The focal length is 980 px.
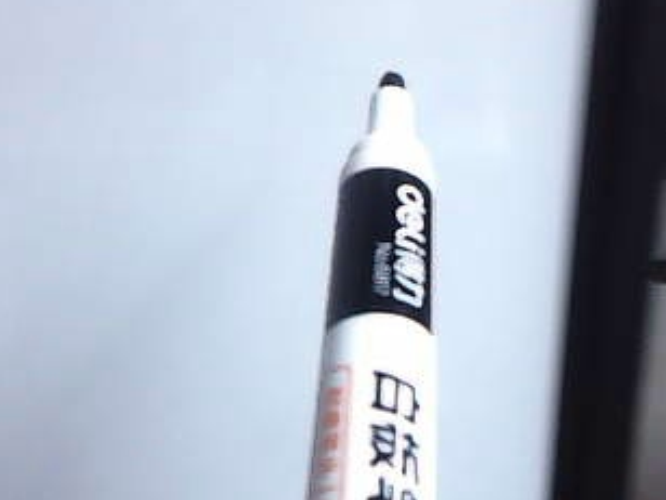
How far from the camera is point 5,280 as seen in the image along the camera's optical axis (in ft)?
1.475

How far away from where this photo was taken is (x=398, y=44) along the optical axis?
39.1cm

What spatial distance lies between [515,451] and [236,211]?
0.172 meters

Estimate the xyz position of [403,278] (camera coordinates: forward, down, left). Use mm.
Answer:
(129, 4, -9)

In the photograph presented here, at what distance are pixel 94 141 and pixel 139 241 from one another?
0.151 ft

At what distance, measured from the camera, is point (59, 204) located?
0.433 meters

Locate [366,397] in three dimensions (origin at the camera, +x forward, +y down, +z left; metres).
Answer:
(0.114, 0.017, -0.004)

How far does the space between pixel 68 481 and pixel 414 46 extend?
26.5cm

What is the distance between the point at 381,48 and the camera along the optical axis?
0.393 meters

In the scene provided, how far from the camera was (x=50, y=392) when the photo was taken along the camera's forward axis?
46.9 cm

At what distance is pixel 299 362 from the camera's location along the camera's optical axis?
450 millimetres

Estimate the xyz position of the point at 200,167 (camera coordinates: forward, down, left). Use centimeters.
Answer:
(42.0, -3.4, 5.5)

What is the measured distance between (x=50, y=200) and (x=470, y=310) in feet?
0.605

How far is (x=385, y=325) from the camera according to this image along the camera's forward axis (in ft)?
0.399

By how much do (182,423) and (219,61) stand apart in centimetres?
17.1

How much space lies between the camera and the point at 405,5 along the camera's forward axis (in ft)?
1.264

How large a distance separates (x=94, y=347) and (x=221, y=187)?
9.9cm

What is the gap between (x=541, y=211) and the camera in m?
0.411
